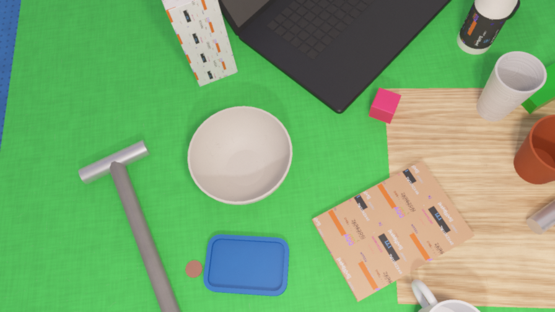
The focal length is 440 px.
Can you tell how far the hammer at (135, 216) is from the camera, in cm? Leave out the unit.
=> 66.5
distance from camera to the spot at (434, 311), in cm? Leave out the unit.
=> 60.5
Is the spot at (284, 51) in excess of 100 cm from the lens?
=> no
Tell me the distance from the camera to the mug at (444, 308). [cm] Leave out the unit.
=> 60.5
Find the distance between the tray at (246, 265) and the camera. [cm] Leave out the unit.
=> 64.8
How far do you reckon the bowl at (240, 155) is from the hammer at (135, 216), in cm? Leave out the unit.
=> 18.5
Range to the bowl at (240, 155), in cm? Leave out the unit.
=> 71.4
